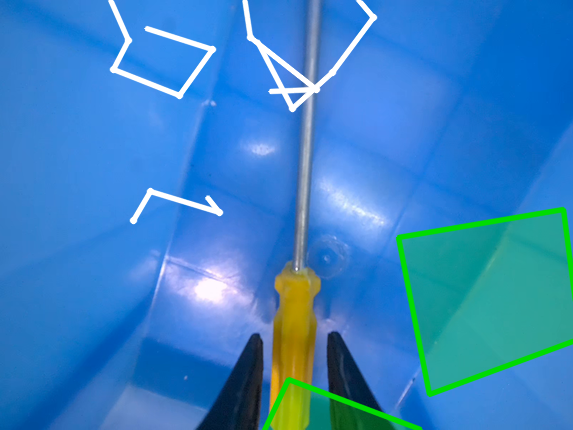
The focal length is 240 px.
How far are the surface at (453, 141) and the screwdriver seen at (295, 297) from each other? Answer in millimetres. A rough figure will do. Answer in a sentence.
The surface at (453, 141) and the screwdriver seen at (295, 297) are 80 mm apart.

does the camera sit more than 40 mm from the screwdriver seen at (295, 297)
Yes

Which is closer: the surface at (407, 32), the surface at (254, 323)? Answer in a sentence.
In the depth comparison of the surface at (407, 32) and the surface at (254, 323), the closer one is the surface at (407, 32).

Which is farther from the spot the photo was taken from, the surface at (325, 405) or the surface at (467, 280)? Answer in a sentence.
Between the surface at (325, 405) and the surface at (467, 280), the more distant from the lens is the surface at (325, 405).

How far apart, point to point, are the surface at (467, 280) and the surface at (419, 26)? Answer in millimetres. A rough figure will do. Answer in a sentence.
The surface at (419, 26) lies at a distance from the surface at (467, 280) of about 97 mm.

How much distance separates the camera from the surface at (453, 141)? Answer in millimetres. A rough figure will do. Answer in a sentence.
The depth of the surface at (453, 141) is 90 mm.

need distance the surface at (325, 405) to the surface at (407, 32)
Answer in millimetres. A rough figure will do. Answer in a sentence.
The surface at (407, 32) lies at a distance from the surface at (325, 405) of about 158 mm.

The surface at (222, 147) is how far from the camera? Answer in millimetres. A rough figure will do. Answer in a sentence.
The z-distance from the camera to the surface at (222, 147) is 90 mm.

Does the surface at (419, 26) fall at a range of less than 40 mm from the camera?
No

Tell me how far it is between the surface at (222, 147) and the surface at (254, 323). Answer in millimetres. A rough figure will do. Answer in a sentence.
The estimated distance from the surface at (254, 323) to the surface at (222, 147) is 75 mm.

